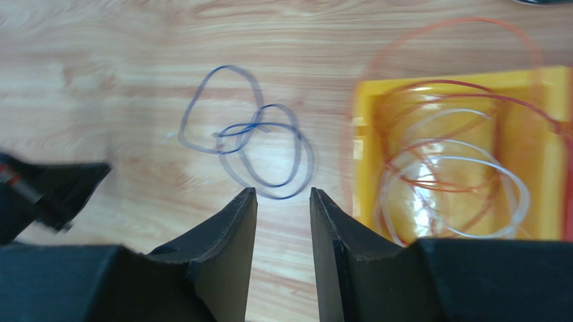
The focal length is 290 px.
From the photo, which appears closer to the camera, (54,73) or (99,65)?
(99,65)

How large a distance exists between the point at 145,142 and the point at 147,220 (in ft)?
0.346

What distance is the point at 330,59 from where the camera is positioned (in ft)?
0.934

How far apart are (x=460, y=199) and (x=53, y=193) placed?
413mm

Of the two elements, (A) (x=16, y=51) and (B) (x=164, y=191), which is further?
(A) (x=16, y=51)

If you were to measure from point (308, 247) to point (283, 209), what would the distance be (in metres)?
0.049

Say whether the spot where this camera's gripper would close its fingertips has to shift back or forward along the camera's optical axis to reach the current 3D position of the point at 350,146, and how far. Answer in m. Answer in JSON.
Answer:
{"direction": "forward", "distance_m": 0.135}

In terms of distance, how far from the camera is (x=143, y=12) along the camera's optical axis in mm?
365

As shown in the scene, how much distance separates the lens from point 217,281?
6.1cm

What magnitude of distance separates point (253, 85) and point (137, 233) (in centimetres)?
26.3

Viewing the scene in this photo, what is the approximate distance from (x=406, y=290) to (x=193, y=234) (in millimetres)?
67

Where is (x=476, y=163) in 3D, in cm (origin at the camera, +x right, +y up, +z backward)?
(16.6, -0.3, -24.5)

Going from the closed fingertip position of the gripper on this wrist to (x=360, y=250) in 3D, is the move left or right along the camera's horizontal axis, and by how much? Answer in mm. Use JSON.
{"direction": "right", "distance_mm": 19}

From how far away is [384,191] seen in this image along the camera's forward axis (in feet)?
0.899

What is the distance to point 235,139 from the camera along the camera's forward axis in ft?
1.083

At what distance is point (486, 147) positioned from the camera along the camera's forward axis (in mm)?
241

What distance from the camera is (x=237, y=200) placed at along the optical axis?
0.122m

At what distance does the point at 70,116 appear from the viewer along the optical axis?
0.429 metres

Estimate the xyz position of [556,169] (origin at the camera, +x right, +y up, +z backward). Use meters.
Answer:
(0.158, -0.005, -0.165)

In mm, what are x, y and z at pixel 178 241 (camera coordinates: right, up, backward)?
(-29, -23, -80)

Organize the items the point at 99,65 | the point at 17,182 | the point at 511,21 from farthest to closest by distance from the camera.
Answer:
the point at 99,65, the point at 17,182, the point at 511,21

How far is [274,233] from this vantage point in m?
0.322

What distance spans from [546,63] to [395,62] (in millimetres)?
111

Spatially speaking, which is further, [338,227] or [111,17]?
[111,17]

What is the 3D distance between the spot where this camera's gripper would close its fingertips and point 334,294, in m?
0.086

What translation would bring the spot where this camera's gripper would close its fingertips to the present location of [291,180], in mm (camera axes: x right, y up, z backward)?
(10, -5, -160)

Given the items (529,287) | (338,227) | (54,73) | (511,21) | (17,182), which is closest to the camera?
(529,287)
